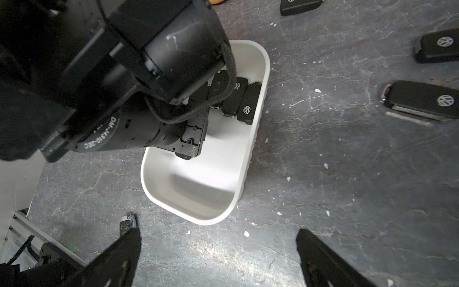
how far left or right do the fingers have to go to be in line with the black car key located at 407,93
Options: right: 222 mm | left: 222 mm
right: 222 mm
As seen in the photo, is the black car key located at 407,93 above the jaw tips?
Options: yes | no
yes
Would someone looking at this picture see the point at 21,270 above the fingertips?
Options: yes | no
no
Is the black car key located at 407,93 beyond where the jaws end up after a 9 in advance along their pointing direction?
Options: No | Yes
No
